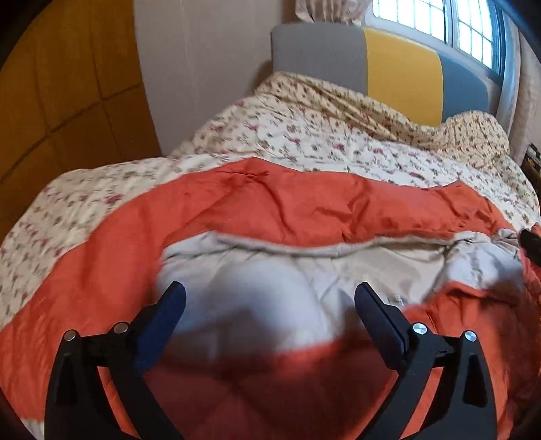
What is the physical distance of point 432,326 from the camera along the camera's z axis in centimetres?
9.0

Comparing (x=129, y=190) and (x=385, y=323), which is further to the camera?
(x=129, y=190)

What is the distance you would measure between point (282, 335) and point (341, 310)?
38mm

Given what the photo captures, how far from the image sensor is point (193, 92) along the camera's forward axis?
108.0 cm

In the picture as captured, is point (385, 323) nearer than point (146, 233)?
Yes

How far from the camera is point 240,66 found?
93.9cm

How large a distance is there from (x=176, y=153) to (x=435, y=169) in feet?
2.316

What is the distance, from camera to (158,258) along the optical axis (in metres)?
0.132

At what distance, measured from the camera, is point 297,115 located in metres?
0.647

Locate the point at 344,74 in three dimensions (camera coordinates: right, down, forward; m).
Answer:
(0.282, -0.564, 0.630)

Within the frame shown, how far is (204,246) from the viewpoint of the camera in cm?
12.9

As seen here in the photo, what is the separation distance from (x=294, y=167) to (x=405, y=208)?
15.3 cm

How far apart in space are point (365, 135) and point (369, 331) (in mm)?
786

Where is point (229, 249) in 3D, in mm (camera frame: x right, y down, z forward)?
(-27, 19, 132)

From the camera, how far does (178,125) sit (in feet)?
4.144

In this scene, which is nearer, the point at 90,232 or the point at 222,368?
the point at 222,368

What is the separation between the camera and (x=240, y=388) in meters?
0.079

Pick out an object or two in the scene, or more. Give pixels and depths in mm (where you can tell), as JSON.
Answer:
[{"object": "orange padded jacket", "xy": [277, 203], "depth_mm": 142}, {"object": "floral quilt", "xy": [322, 148], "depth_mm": 429}, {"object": "wooden wardrobe", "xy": [60, 101]}]
